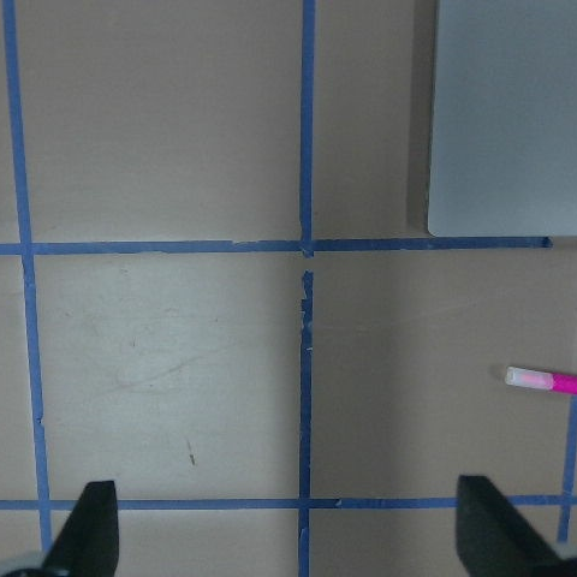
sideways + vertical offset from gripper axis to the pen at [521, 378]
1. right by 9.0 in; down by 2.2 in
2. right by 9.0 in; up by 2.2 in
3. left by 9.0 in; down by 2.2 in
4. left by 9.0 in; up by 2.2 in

1.

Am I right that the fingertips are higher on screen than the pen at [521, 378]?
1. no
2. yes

1.

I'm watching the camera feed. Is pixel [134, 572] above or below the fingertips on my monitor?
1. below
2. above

1.

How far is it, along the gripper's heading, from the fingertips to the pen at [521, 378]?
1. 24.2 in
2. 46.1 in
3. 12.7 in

3.

